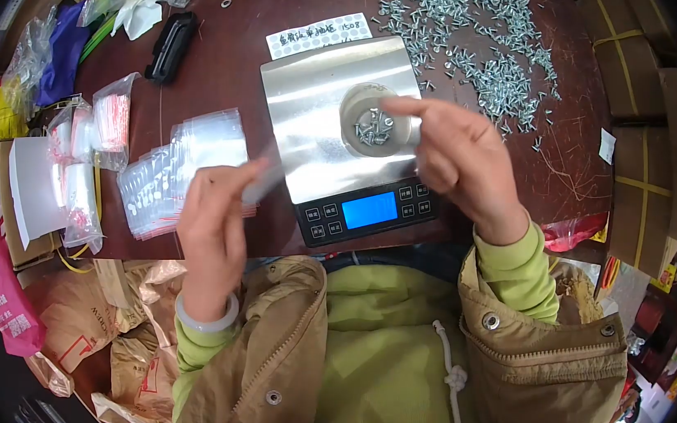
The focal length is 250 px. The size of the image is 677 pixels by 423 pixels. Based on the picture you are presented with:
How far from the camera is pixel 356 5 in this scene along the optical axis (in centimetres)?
24.6

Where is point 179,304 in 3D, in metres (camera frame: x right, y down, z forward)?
(-0.159, 0.094, 0.205)

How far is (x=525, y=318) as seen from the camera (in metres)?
0.147

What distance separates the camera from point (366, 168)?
0.849 ft

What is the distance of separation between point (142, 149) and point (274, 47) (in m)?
0.243

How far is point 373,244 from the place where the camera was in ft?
0.999

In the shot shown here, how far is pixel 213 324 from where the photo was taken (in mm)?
217

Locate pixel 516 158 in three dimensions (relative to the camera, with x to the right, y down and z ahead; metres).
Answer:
(0.248, -0.074, 0.282)

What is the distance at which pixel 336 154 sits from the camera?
0.829 feet

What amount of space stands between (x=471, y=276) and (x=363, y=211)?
0.448ft

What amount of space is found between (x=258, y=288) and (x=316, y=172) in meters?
0.226

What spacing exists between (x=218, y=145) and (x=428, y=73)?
270mm

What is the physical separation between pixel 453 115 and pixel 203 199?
18.3cm

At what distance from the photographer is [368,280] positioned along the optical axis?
304 mm

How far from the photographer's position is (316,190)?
0.262 metres

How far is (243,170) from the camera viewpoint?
0.173 meters

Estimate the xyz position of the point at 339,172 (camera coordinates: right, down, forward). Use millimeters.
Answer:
(1, -40, 258)
